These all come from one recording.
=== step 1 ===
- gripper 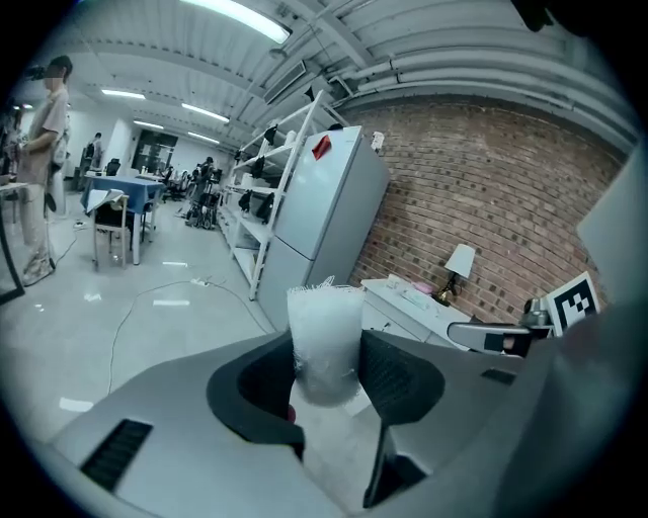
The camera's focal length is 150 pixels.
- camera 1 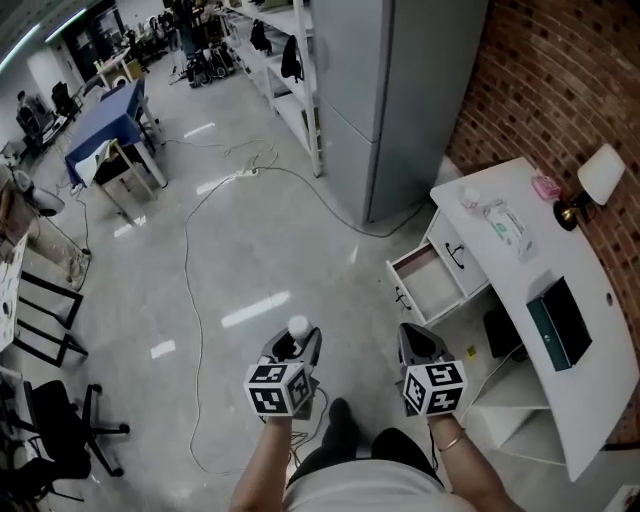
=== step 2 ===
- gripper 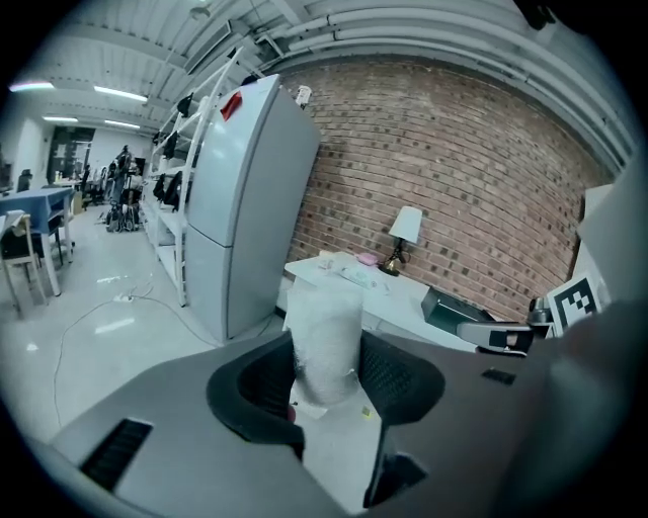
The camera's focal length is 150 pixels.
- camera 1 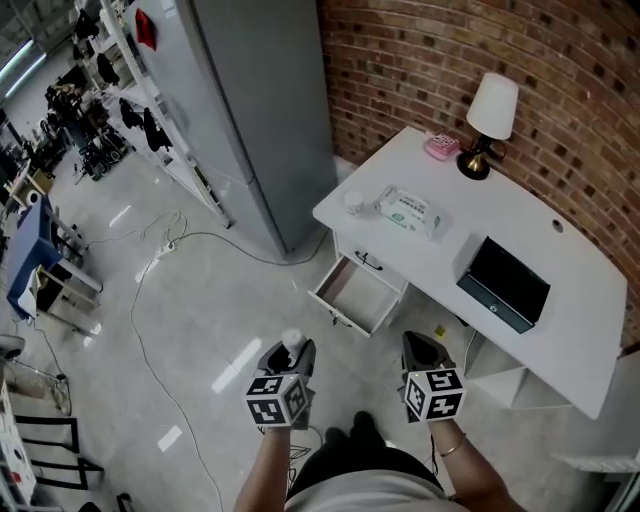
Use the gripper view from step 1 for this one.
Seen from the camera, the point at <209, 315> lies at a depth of 102.4 centimeters.
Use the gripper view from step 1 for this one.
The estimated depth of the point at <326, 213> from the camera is 87.3 centimeters.
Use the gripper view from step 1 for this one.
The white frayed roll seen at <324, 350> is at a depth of 7.4 centimeters.
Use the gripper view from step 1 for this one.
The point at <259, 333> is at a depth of 109.3 centimeters.
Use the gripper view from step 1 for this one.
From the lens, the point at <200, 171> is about 298.7 centimeters away.
